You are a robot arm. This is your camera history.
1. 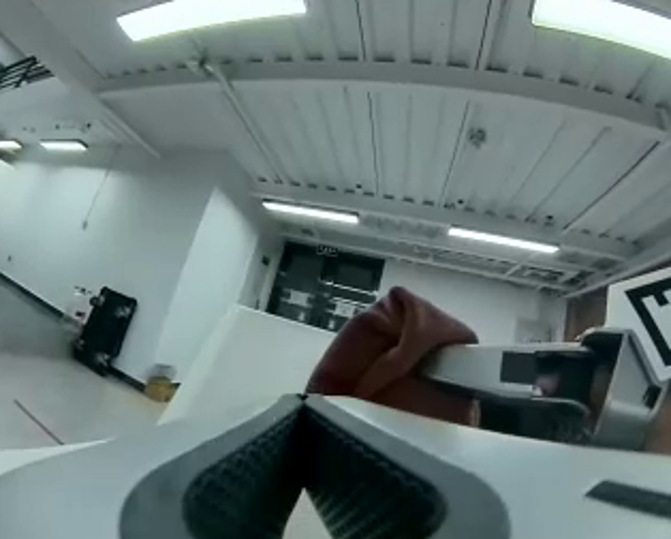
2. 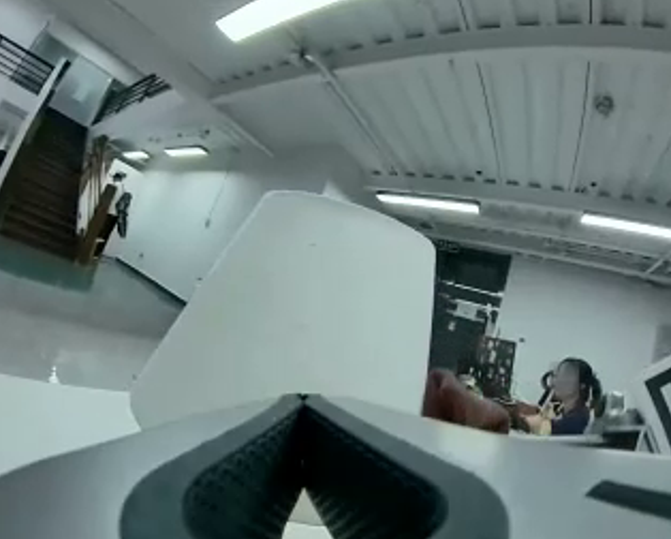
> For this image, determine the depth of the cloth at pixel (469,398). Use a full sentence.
From the lens, the cloth at pixel (469,398) is about 0.22 m away.
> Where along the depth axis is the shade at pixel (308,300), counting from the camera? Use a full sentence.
The shade at pixel (308,300) lies at roughly 0.18 m from the camera.
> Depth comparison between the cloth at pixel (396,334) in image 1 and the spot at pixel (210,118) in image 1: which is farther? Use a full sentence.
Of the cloth at pixel (396,334) in image 1 and the spot at pixel (210,118) in image 1, the one with the larger depth is the spot at pixel (210,118) in image 1.
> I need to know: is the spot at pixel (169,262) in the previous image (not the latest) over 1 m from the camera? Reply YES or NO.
YES
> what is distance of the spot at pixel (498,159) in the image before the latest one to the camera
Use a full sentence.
Relative to the camera, the spot at pixel (498,159) in the image before the latest one sits at a depth of 2.59 m.
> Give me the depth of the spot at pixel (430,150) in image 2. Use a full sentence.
The distance from the camera to the spot at pixel (430,150) in image 2 is 3.19 m.
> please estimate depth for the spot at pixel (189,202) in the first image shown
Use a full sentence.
Looking through the camera, the spot at pixel (189,202) in the first image shown is about 3.32 m away.
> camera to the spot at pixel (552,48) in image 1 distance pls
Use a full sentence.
Looking through the camera, the spot at pixel (552,48) in image 1 is about 1.45 m away.
